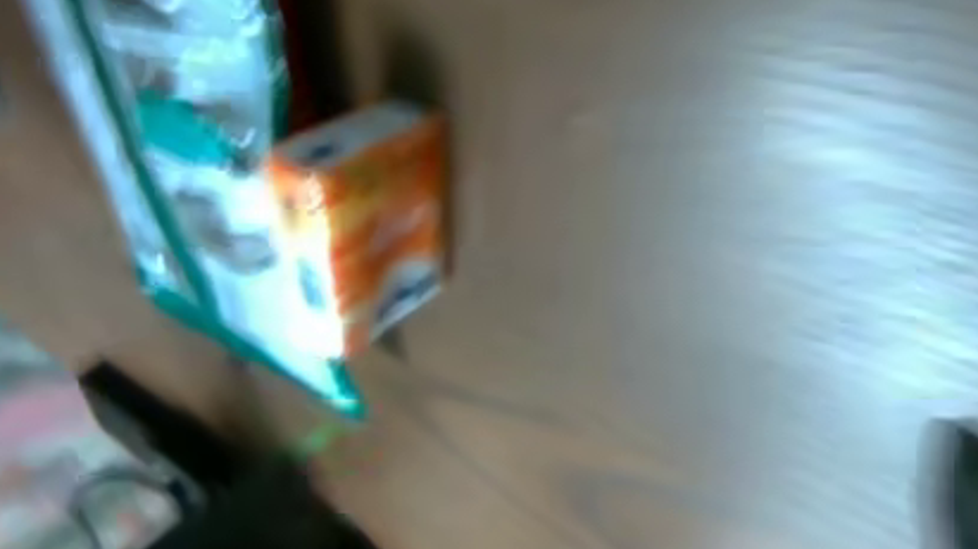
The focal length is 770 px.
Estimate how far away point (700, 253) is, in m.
0.219
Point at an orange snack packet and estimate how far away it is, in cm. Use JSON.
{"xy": [355, 169], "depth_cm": 23.6}
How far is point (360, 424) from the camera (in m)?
0.392
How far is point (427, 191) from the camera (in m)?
0.264
